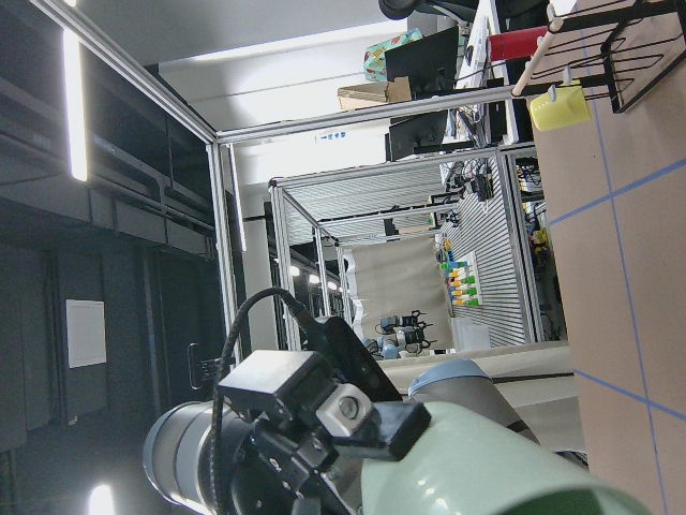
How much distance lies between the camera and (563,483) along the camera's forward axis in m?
0.123

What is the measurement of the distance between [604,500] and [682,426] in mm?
899

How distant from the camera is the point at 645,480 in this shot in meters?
1.000

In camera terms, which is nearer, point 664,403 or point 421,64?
point 664,403

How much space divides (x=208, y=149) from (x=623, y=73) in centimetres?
113.3

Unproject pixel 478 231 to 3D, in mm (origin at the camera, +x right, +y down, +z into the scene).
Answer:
(695, -126, 2542)

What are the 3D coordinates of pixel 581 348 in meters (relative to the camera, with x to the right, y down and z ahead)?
(0.608, 0.236, 1.260)

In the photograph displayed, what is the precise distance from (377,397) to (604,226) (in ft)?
2.843

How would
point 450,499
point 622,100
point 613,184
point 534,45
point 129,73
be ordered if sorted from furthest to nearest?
point 534,45 → point 129,73 → point 613,184 → point 622,100 → point 450,499

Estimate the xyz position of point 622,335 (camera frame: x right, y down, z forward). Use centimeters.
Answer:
(57.3, 16.4, 101.4)

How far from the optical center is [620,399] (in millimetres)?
1073

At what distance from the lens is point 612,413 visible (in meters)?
1.124

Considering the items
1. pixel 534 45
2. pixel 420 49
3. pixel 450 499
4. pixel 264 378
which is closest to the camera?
pixel 450 499

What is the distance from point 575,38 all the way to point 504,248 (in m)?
1.124

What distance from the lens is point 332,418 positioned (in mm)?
188

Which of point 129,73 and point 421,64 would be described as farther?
point 421,64

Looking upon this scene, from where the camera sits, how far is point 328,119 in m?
1.471

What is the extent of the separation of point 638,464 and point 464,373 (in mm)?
762

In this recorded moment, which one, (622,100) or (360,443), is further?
(622,100)

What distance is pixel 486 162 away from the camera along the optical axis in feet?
6.961

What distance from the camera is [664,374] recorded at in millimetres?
869

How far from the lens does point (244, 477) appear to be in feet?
0.889

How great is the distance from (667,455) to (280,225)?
1.664 meters
